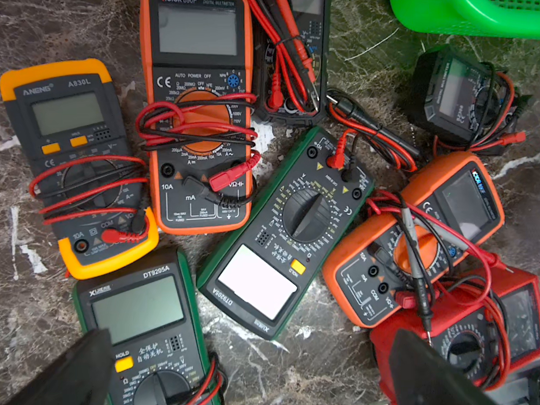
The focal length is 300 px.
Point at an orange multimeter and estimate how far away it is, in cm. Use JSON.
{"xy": [194, 123], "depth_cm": 20.2}
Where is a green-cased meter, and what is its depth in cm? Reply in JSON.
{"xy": [167, 385], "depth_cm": 23.3}
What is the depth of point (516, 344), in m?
0.28
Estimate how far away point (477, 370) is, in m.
0.27
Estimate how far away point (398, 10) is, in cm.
27.5
